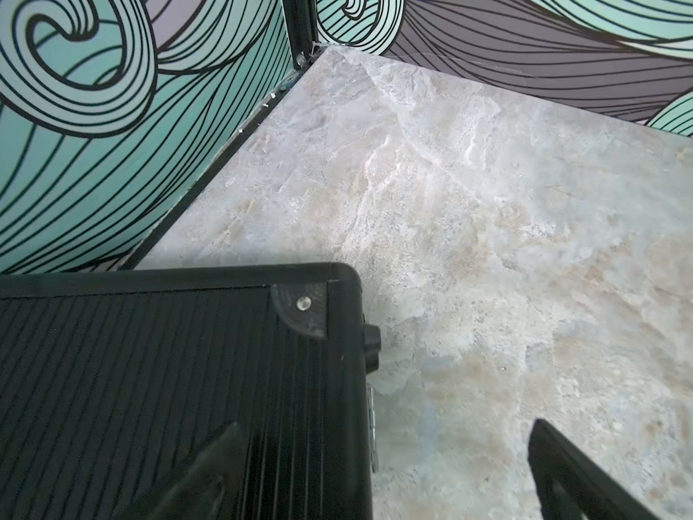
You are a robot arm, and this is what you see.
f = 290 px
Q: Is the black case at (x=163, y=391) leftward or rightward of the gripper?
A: Left.
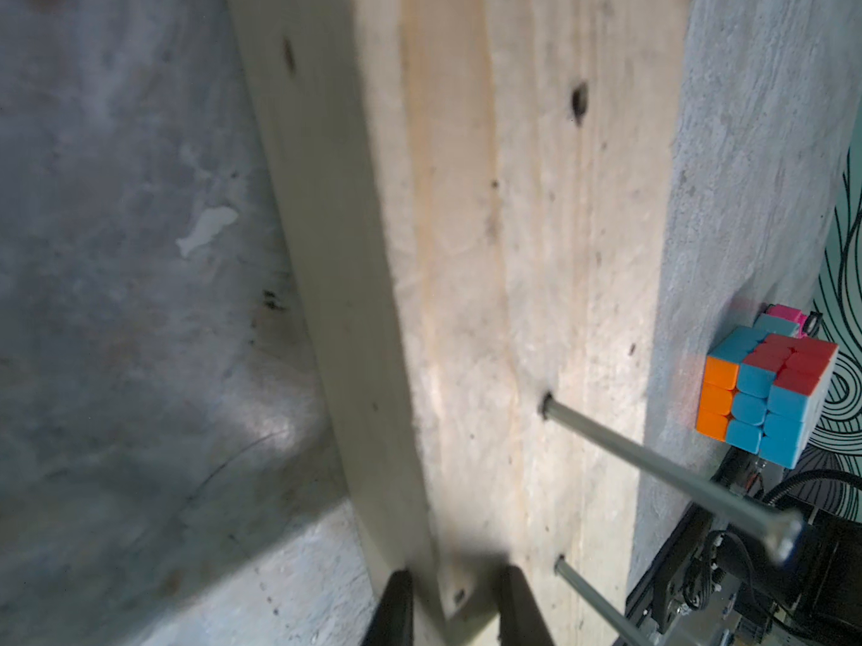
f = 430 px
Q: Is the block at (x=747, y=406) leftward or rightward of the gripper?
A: Right.
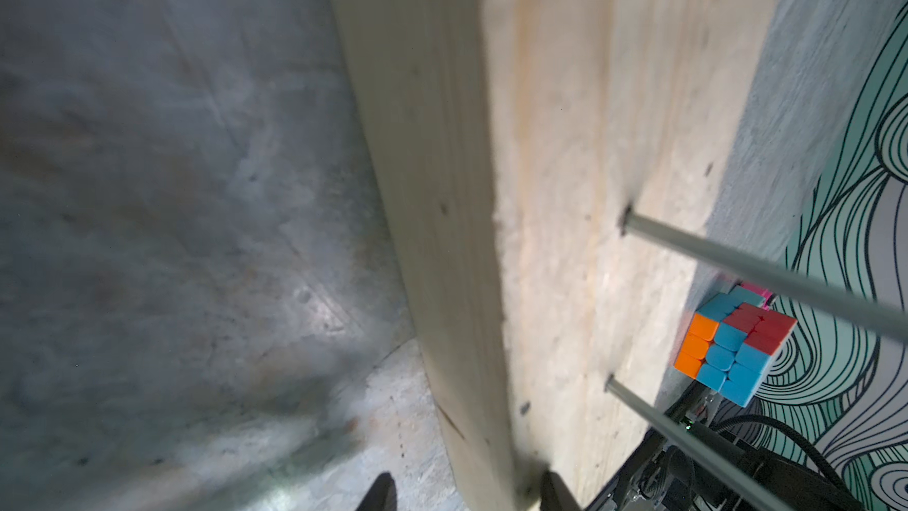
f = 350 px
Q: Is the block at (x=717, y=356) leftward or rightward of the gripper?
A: Right.
